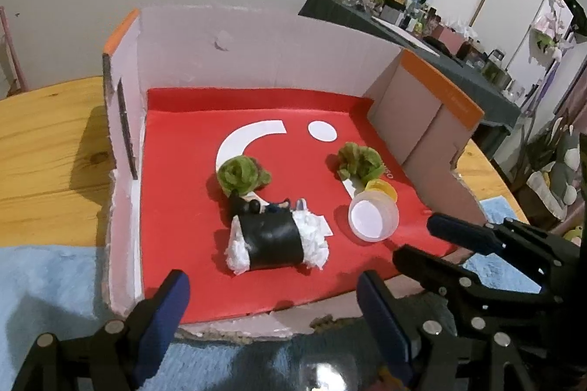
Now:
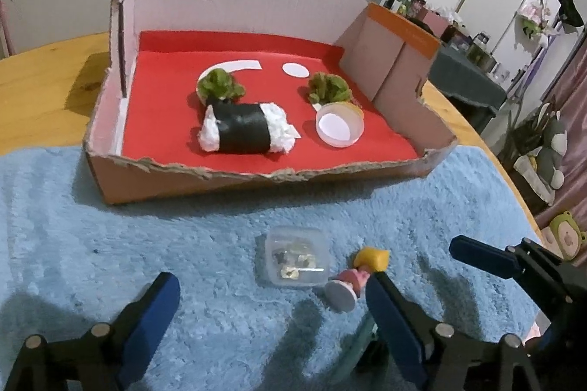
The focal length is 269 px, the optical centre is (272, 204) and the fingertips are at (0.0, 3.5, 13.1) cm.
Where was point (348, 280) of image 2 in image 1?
out of view
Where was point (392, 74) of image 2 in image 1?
[426, 138]
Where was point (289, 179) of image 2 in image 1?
[326, 329]
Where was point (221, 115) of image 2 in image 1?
[250, 234]
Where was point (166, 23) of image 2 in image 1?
[176, 79]
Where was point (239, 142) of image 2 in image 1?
[270, 262]
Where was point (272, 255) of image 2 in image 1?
[305, 380]
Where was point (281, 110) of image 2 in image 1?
[315, 219]
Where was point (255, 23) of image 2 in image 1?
[276, 75]
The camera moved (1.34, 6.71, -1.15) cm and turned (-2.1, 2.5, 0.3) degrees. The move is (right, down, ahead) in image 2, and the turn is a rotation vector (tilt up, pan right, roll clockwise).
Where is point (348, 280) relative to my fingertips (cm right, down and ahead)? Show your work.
In image 1: out of view, so can't triangulate
Estimated depth ≈ 13.8 cm
Right of the camera ≈ 4.1 cm
Down from the camera ≈ 4.2 cm
From the fingertips = (right, down, depth) - fingertips = (4.1, 4.2, 13.8) - (0.0, 3.5, 13.1) = (4.1, 0.7, 0.7) cm
Is that point where the fingertips would close? maybe
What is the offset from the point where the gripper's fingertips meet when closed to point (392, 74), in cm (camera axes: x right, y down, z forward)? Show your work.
In image 1: (426, 138)
Lens distortion: too large to triangulate
Estimated depth ≈ 25.1 cm
Right of the camera ≈ 13.3 cm
Down from the camera ≈ -14.3 cm
From the fingertips = (right, down, depth) - fingertips = (13.3, -14.3, 25.1) - (0.0, 3.5, 13.1) = (13.3, -17.8, 12.0) cm
Is that point where the fingertips would close? no
